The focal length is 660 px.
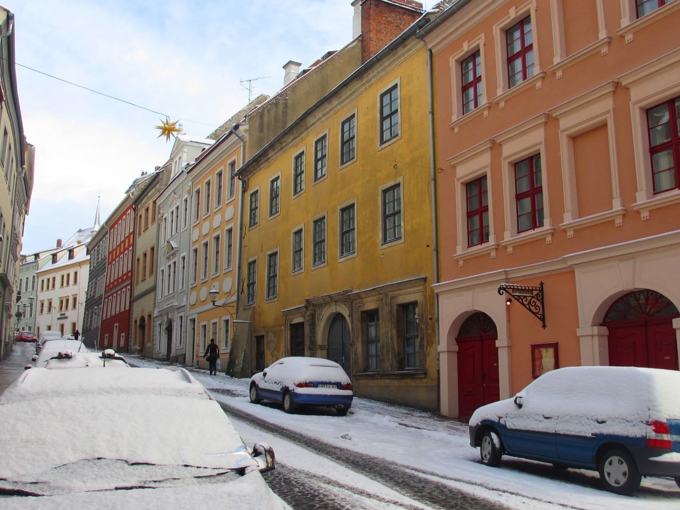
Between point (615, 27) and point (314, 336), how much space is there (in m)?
14.9

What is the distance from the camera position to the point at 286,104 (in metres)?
33.3

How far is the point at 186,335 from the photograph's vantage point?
3900cm

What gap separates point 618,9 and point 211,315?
26.7 meters

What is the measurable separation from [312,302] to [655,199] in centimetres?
1463

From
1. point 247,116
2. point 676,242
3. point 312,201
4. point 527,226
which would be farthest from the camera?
point 247,116

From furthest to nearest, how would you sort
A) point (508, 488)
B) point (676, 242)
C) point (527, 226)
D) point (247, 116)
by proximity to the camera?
1. point (247, 116)
2. point (527, 226)
3. point (676, 242)
4. point (508, 488)

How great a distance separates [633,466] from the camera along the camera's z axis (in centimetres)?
799

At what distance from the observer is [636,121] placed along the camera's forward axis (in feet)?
41.7

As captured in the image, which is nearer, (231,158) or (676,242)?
(676,242)

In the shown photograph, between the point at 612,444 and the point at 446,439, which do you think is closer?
the point at 612,444

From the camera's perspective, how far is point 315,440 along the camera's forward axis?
12136 millimetres

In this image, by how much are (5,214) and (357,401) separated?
20859 mm

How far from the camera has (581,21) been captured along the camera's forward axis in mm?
14481

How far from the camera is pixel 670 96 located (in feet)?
40.1

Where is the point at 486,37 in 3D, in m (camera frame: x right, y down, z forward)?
(3.82, -5.65, 17.22)

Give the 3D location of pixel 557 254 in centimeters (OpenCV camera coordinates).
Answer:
(470, -2, 1437)

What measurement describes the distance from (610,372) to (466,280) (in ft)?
26.1

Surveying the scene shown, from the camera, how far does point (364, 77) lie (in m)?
22.9

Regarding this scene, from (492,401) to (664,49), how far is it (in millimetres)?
8642

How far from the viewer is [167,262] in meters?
45.3

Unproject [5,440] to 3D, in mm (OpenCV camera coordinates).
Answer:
(-2051, 1140, 4088)

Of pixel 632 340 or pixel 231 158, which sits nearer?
pixel 632 340
